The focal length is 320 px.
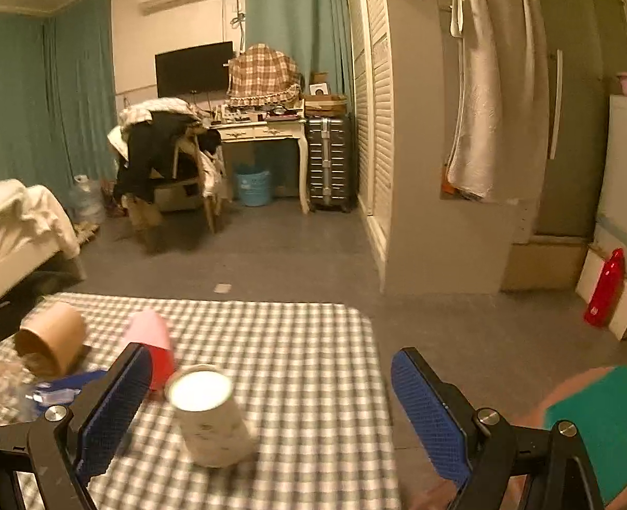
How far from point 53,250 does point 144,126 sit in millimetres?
831

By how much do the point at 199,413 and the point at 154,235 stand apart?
2.205 metres

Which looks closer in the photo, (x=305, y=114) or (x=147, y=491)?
(x=147, y=491)

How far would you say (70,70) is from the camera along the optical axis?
2.330 m

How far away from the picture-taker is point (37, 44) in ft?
6.328

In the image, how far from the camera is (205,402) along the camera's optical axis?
22.2cm

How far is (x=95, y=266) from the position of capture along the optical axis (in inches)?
66.14

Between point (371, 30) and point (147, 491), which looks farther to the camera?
point (371, 30)

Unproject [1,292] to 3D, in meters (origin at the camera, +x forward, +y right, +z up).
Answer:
(0.902, -1.359, -0.166)

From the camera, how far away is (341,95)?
8.024 ft

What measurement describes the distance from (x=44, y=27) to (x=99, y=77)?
1209 mm

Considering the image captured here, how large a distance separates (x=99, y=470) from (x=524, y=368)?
1307 mm

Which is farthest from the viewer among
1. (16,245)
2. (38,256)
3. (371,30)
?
(371,30)

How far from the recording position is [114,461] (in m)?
0.220

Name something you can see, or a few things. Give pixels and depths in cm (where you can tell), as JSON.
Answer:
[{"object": "checked tablecloth", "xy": [299, 481], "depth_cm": 23.2}, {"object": "teal seat", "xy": [605, 430]}]

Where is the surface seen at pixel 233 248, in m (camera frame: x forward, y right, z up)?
(1.893, -0.481, 0.038)

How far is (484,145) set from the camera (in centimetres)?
105.1

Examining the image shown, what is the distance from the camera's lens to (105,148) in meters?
2.736
